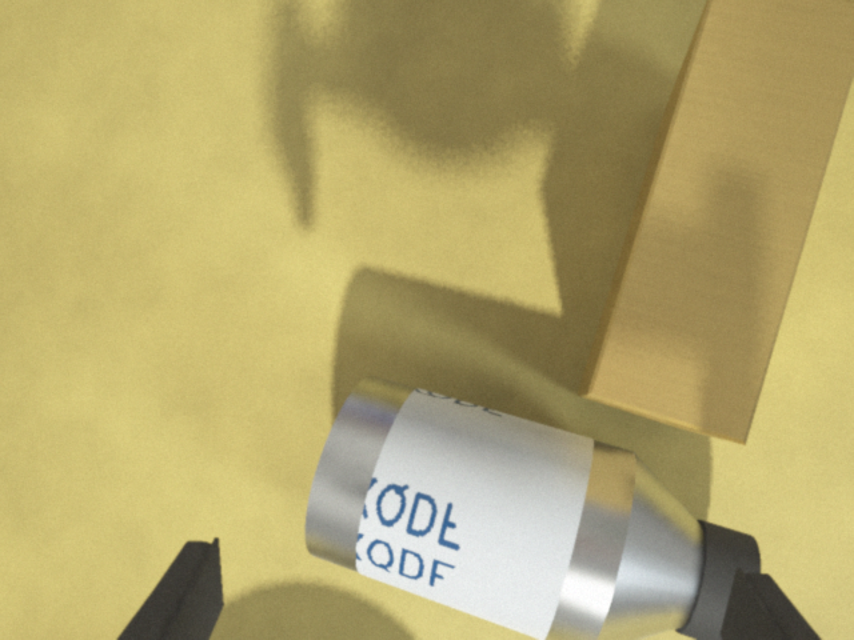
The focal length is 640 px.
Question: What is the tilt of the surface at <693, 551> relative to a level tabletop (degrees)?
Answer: 46 deg

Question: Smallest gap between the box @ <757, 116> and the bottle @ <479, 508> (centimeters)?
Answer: 1.0 centimeters

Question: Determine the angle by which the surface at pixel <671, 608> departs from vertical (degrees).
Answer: 51 deg

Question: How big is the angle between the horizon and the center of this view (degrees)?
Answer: 77 deg

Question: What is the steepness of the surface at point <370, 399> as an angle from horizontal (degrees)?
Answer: 53 deg

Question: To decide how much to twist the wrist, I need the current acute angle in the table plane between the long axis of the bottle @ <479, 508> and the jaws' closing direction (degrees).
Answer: 13 deg

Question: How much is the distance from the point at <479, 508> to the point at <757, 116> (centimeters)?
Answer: 11.1 centimeters

